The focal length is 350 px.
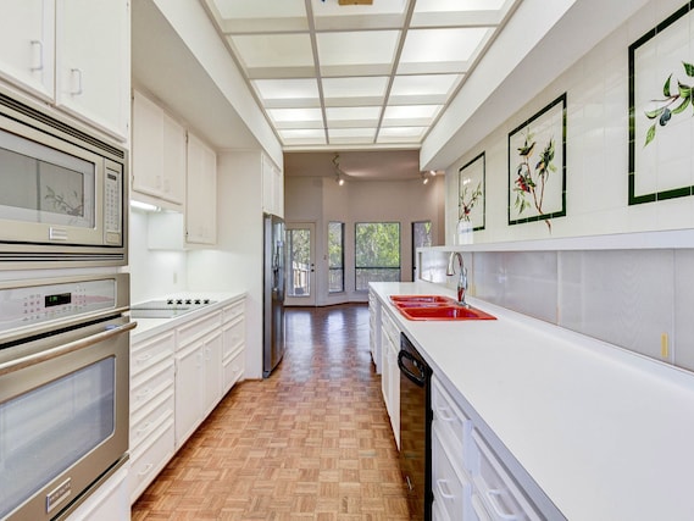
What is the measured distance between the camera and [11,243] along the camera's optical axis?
0.75 m

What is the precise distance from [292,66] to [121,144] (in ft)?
5.95

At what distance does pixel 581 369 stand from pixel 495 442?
0.66 metres

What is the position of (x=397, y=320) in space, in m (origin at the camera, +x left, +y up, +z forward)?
(-0.30, -0.36, 2.11)

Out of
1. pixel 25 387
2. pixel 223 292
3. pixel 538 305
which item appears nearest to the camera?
pixel 25 387

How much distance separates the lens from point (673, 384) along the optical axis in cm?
108

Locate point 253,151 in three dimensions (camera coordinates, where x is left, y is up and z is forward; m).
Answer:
(0.95, 1.10, 3.47)

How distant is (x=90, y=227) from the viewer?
38.9 inches

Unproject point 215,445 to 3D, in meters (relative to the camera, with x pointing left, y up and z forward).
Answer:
(0.87, -1.23, 2.26)

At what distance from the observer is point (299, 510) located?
67.5 inches

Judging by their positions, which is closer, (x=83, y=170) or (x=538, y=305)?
(x=83, y=170)

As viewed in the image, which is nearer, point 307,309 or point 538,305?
point 538,305

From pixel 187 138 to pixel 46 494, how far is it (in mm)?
2523

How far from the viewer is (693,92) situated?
1.32 metres

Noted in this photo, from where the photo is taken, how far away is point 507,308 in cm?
222

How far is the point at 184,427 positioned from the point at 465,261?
97.3 inches

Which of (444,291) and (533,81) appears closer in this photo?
(533,81)

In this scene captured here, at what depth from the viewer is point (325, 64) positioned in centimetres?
264

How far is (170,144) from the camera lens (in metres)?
2.43

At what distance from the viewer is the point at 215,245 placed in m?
3.43

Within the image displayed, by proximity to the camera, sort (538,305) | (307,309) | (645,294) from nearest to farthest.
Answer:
(645,294) < (538,305) < (307,309)

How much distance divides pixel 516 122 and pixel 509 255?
3.65 ft

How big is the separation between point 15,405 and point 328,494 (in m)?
1.55
